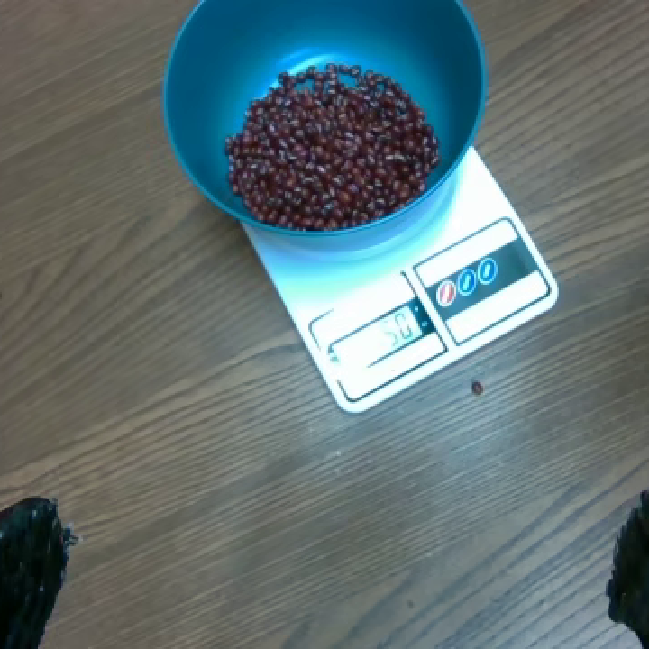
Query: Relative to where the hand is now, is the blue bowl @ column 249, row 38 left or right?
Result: Left.
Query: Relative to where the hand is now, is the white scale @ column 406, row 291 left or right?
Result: Right.
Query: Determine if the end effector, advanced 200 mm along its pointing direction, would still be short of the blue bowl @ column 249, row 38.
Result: Yes.
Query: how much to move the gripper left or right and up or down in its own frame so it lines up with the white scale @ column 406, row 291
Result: 34 mm to the right and 66 mm down.
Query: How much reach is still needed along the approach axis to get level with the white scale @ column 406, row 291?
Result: 261 mm.
